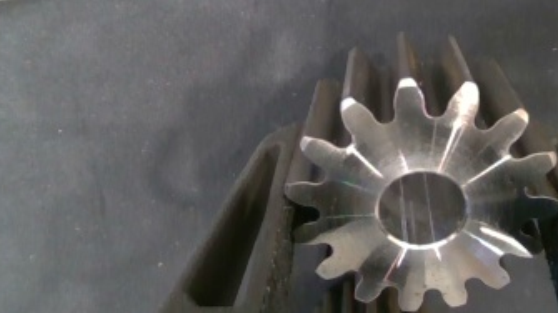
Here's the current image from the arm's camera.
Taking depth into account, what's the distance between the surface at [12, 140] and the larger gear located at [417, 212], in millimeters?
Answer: Roughly 131mm.
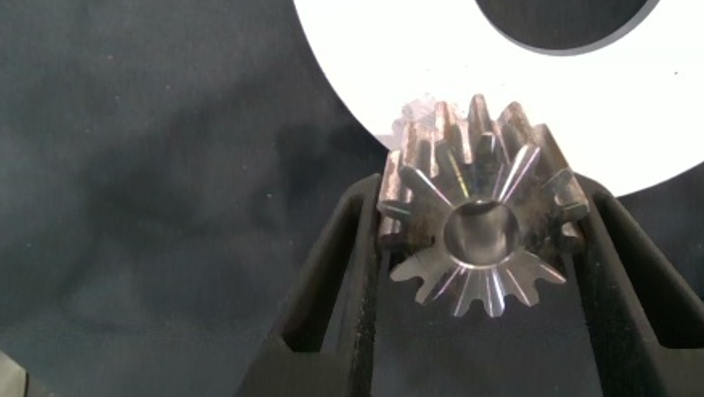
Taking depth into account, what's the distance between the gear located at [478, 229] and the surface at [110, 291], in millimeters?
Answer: Roughly 155mm.
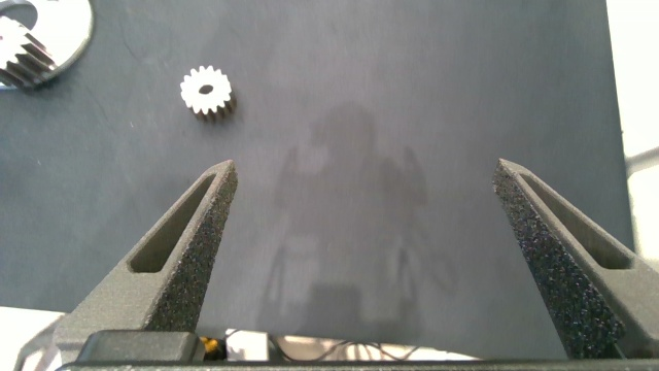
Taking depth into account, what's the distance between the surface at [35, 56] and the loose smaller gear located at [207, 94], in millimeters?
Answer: Roughly 151mm.
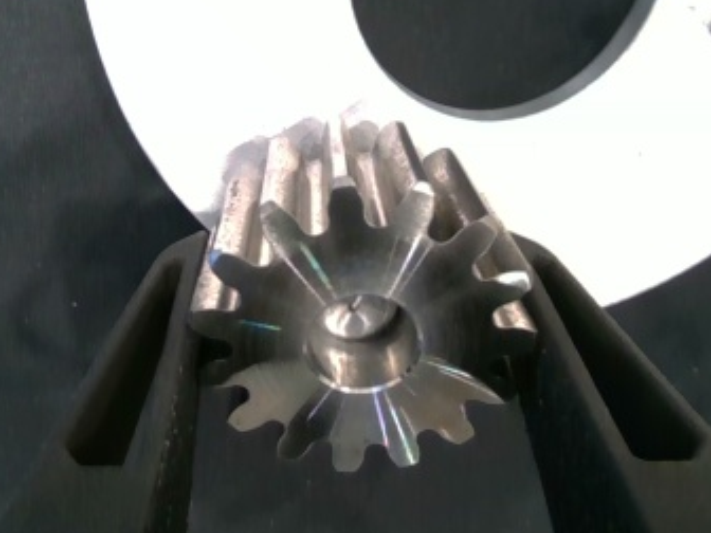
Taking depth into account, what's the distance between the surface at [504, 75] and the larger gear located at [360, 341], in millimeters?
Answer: Roughly 56mm.
